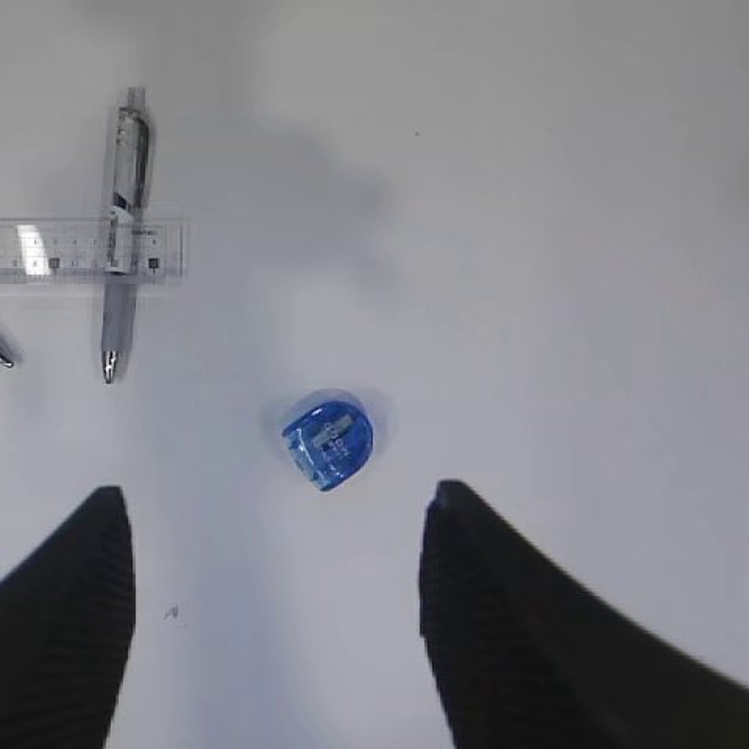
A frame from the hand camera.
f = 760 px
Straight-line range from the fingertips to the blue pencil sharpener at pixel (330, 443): 24.2 cm.
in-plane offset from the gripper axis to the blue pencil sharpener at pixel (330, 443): Right by 3.1 cm, down by 11.9 cm.
